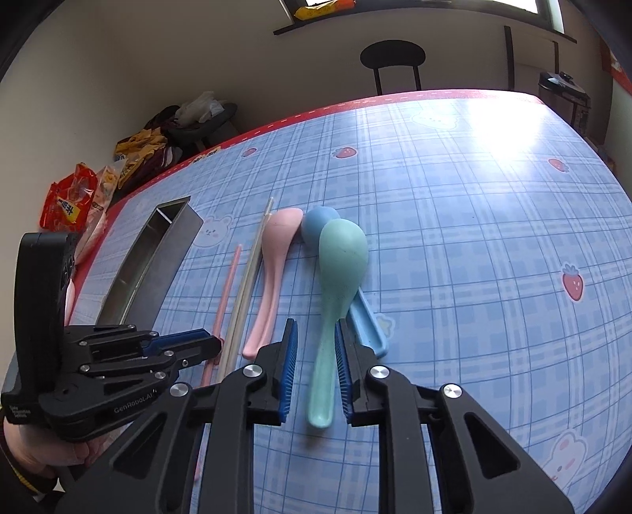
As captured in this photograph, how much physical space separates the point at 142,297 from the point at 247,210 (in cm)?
15.5

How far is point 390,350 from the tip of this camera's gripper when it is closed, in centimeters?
5.0

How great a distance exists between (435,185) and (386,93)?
2.965ft

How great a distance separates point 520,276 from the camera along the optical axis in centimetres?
12.7

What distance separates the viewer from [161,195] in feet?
1.418

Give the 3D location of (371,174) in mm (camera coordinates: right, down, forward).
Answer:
(58, -91, 232)

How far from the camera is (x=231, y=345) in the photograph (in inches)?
7.00

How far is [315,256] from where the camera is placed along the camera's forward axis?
0.655ft

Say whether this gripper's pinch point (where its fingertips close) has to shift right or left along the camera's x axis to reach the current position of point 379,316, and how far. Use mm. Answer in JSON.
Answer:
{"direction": "right", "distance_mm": 42}

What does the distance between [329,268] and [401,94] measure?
364 mm

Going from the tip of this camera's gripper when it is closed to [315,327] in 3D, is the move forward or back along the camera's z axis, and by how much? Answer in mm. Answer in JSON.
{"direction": "forward", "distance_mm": 37}

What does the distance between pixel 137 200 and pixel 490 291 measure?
0.720 meters

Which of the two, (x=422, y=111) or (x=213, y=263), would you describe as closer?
(x=213, y=263)

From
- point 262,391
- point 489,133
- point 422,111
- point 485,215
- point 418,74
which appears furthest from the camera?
point 418,74

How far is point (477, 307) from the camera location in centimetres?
13.1

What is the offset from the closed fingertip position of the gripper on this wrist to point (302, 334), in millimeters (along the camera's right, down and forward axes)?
(-10, 14, 37)

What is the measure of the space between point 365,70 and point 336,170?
920 mm

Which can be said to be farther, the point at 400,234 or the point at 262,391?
the point at 400,234

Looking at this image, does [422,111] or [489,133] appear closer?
[489,133]

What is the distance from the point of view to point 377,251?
0.182 meters

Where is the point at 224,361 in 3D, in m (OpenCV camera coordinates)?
(-0.071, 0.077, 0.171)

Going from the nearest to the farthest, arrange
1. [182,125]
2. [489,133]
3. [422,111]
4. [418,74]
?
[489,133] < [422,111] < [418,74] < [182,125]

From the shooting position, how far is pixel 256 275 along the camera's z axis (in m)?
0.209

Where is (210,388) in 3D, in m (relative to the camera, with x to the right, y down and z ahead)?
(-0.036, 0.044, 0.071)

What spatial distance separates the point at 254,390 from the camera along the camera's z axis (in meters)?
0.071

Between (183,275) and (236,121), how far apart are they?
1114mm

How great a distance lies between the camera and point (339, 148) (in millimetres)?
277
